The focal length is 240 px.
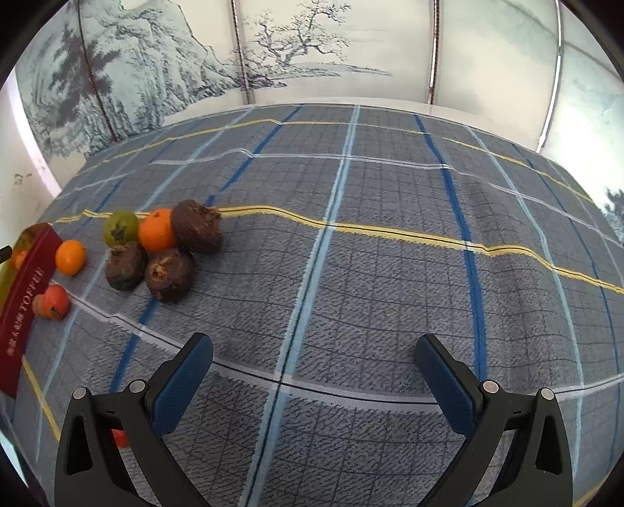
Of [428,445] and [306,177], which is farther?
[306,177]

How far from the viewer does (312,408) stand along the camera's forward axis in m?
0.096

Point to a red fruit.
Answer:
(55, 301)

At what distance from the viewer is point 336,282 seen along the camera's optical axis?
0.452 ft

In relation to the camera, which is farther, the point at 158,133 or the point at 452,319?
the point at 158,133

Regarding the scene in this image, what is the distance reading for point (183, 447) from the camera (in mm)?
81

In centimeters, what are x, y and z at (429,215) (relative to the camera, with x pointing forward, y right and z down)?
(16.9, 9.1, -3.8)

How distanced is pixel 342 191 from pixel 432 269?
0.321ft

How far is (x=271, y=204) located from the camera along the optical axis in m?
0.185

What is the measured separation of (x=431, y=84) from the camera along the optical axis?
0.441m

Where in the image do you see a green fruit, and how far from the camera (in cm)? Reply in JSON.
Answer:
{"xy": [120, 227], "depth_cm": 15.1}

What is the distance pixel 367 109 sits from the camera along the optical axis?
348 mm

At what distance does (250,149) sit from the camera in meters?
0.259

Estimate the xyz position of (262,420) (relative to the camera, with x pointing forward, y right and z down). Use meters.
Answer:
(0.093, -0.023, 0.073)

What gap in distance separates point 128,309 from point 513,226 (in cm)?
30.9

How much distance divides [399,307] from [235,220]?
132mm

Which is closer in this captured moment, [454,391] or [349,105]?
[454,391]

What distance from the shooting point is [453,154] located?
238 millimetres

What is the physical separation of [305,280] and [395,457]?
108 millimetres
